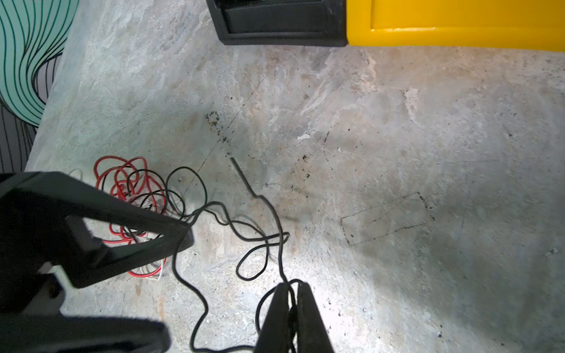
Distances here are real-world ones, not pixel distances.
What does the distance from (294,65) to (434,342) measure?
0.681ft

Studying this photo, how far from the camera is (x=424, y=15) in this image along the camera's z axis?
0.115 m

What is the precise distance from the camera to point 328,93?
0.178m

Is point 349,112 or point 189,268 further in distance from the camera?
point 189,268

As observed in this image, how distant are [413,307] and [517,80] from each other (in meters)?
0.139

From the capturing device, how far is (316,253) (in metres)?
0.167

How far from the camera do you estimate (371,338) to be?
0.144 meters

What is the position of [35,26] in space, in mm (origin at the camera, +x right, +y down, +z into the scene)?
(-503, -287, 468)

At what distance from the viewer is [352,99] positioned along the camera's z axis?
0.167m

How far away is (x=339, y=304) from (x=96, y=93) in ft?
1.488

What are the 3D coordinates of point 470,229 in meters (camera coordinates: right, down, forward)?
(0.108, 0.028, 0.126)

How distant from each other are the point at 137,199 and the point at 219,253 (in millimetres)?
140

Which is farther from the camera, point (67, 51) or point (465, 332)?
point (67, 51)

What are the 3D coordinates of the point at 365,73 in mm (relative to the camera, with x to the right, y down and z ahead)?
(64, -73, 165)

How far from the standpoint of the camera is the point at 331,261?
0.529ft

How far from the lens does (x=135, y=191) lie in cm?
28.2

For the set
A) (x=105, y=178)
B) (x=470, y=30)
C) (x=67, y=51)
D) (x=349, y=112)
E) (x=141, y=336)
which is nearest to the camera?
(x=141, y=336)

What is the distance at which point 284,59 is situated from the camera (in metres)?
0.203

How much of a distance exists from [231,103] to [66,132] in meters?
0.366

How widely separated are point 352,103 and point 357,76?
2.0cm

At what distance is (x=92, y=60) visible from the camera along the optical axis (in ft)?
1.304

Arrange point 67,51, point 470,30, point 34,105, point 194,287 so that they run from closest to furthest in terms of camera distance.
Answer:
point 470,30
point 194,287
point 67,51
point 34,105

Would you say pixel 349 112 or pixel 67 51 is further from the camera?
pixel 67 51
